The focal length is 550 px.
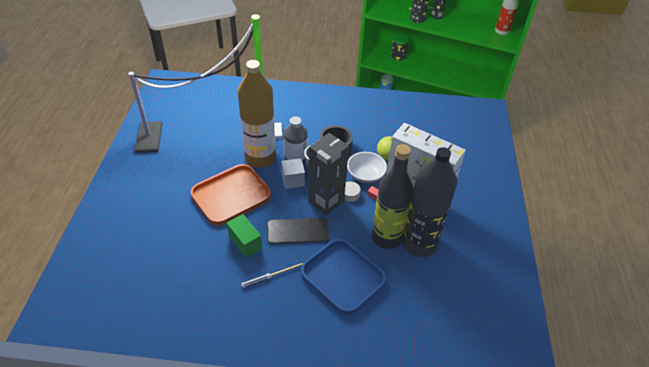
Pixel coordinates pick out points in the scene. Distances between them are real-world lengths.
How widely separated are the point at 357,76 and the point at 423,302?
5.877 feet

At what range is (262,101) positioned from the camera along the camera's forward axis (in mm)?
1339

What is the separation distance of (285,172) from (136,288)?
0.457 meters

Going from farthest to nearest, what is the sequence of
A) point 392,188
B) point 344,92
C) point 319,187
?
point 344,92 > point 319,187 > point 392,188

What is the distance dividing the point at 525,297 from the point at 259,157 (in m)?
0.750

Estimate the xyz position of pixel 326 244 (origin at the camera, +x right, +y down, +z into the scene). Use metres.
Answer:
(0.005, 0.148, 1.337)

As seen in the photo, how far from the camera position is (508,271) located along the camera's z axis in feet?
4.258

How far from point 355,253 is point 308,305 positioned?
0.176 meters

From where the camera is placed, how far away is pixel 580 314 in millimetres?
2169

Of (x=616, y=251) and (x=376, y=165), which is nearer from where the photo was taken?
(x=376, y=165)

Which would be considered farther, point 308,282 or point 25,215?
point 25,215

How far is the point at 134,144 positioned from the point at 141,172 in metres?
0.116

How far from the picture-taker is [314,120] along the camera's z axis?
5.393 ft

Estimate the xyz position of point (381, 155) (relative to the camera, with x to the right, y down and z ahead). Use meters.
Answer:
(0.157, -0.077, 1.511)

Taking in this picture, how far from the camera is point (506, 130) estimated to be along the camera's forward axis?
1.638m

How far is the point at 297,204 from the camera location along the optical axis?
142.0 cm

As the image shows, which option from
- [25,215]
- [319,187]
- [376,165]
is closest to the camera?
[319,187]

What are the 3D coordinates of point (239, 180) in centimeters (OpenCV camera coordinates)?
(-22.6, -0.7, 146.6)

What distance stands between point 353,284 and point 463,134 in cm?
62.6

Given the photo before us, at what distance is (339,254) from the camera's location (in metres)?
1.315

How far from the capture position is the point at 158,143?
1542 mm

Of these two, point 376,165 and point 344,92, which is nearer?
point 376,165

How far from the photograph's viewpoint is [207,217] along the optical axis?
4.500 feet
